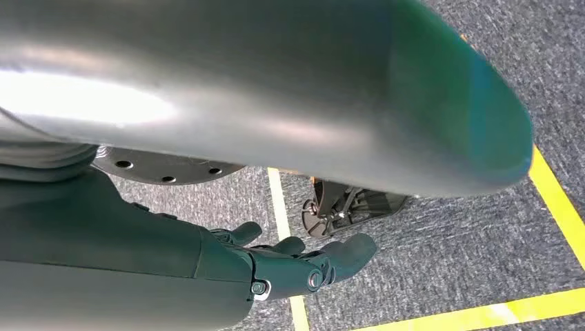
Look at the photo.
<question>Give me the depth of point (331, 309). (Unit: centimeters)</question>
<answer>71.9 cm.</answer>
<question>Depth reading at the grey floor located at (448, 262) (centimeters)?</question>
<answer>63.4 cm.</answer>
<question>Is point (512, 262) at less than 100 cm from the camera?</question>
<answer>Yep.</answer>
